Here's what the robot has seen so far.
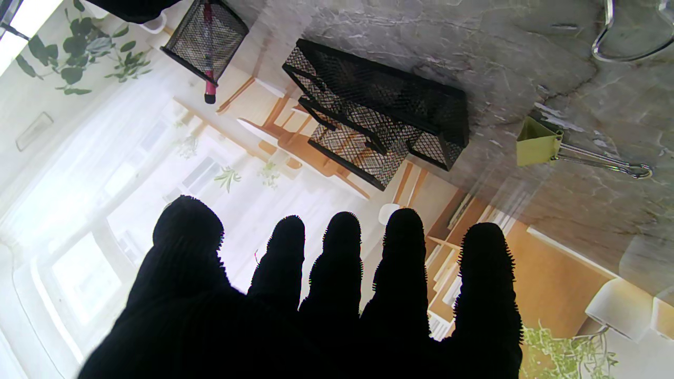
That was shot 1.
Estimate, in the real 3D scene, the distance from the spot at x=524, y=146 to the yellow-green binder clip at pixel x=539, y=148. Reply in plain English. The estimated distance from the yellow-green binder clip at pixel x=539, y=148 to the spot at x=524, y=146 is 0.5 inches.
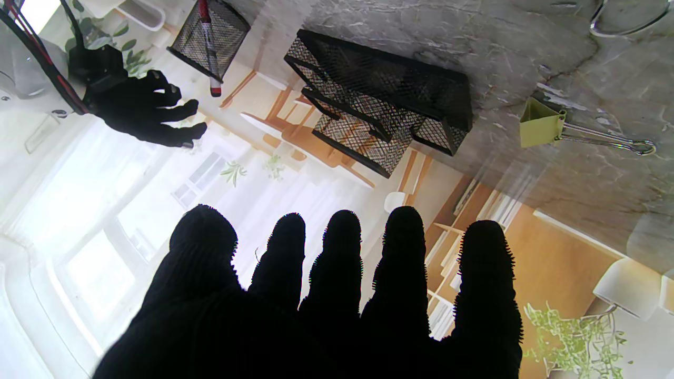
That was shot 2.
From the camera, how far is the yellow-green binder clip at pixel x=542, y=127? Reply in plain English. The distance from the camera to the yellow-green binder clip at pixel x=542, y=127 is 8.6 inches.
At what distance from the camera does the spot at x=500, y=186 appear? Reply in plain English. The camera sees the spot at x=500, y=186 at a depth of 19.2 inches.
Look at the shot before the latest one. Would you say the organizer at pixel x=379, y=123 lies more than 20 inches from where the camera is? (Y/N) N
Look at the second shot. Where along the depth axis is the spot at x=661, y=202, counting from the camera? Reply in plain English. The camera is separated from the spot at x=661, y=202 by 9.7 inches.
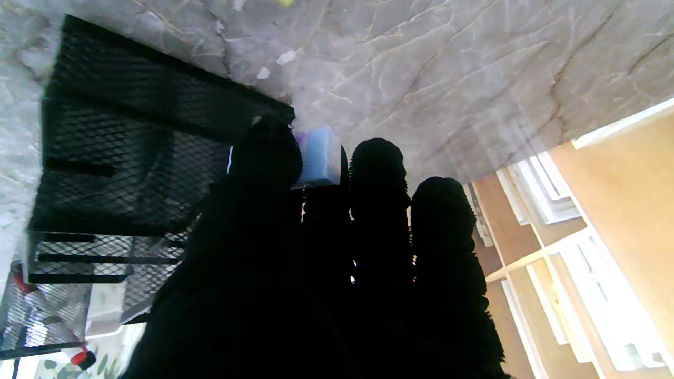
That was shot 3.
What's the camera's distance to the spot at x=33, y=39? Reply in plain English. The scene depth at the spot at x=33, y=39 is 4.5 inches.
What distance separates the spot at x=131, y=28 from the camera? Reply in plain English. The distance from the camera to the spot at x=131, y=28 is 4.6 inches.
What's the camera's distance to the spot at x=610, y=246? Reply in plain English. The estimated depth of the spot at x=610, y=246 from the camera is 9.3 inches.
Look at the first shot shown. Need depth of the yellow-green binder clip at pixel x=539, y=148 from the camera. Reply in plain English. Seen from the camera, the yellow-green binder clip at pixel x=539, y=148 lies at a depth of 8.6 inches.
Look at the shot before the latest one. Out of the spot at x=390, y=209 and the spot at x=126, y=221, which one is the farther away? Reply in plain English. Checking the spot at x=390, y=209 against the spot at x=126, y=221, the farther from the camera turns out to be the spot at x=126, y=221.
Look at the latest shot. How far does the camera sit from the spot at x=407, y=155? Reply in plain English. The spot at x=407, y=155 is at a depth of 10.0 inches.
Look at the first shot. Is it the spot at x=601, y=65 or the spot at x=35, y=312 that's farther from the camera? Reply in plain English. As for the spot at x=601, y=65 and the spot at x=35, y=312, the farther away is the spot at x=35, y=312.
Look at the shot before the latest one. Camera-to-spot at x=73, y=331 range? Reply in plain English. The scene depth at the spot at x=73, y=331 is 25.0 inches.
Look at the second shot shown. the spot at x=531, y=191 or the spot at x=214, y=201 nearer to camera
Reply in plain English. In the depth comparison of the spot at x=531, y=191 and the spot at x=214, y=201, the closer one is the spot at x=531, y=191.
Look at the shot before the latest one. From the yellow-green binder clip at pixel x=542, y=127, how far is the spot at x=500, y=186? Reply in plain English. distance from the yellow-green binder clip at pixel x=542, y=127 to the spot at x=500, y=186 is roughly 11.8 inches
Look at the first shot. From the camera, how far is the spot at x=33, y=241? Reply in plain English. The spot at x=33, y=241 sits 28.6 inches from the camera.
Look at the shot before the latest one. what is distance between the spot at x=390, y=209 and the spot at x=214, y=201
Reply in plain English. The straight-line distance between the spot at x=390, y=209 and the spot at x=214, y=201 is 15.9 inches.
